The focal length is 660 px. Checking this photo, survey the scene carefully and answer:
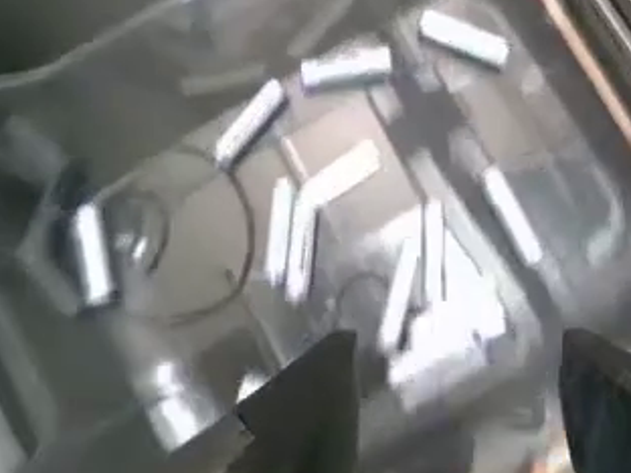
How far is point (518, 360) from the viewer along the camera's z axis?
26.4 cm

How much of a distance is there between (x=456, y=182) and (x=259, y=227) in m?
0.089

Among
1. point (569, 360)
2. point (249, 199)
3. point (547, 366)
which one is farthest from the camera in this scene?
point (249, 199)

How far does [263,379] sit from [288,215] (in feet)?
0.236

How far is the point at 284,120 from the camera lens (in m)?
0.304

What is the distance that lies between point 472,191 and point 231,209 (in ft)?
0.353

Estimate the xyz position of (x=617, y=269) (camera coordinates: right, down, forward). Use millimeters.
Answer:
(130, 14, 268)

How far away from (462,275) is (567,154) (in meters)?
0.072

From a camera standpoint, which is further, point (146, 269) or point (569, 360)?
point (146, 269)

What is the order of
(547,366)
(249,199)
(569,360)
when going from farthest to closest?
(249,199), (547,366), (569,360)

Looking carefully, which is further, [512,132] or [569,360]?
[512,132]

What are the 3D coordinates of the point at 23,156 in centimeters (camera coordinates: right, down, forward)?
(-13.4, -3.7, 32.1)

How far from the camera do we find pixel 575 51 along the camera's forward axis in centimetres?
28.9

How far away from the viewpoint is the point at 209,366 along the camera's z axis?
288 millimetres

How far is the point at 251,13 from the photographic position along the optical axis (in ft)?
1.044

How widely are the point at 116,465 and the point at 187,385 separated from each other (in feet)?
0.147

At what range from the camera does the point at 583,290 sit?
0.268 metres

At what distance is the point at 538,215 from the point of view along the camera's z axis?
0.278 meters

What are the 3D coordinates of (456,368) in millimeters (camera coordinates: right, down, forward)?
(60, 56, 271)

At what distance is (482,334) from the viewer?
267 mm

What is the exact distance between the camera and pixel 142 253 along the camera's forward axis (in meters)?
0.302

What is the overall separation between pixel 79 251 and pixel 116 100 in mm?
73
